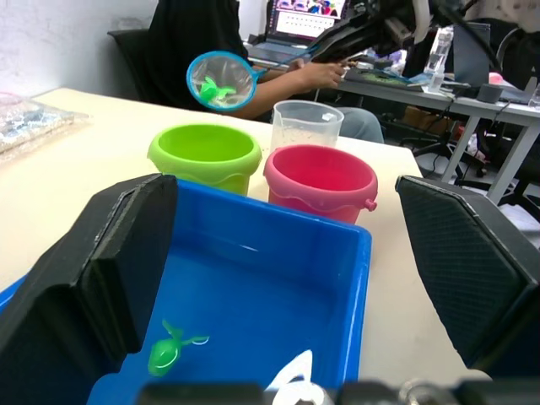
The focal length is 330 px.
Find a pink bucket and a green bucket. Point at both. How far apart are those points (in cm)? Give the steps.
Pink bucket: pixel (321, 180), depth ~ 39.1 cm
Green bucket: pixel (228, 164), depth ~ 32.0 cm
Offset in the image plane ~ 10.2 cm
Depth offset = 39.1 - 32.0 = 7.1 cm
Total distance = sqrt(offset in the image plane**2 + depth offset**2) = sqrt(10.2**2 + 7.1**2) = 12.4 cm
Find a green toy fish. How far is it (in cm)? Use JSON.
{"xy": [165, 350], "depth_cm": 21.0}
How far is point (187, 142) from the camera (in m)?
0.39
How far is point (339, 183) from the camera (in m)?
0.38
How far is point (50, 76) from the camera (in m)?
0.74
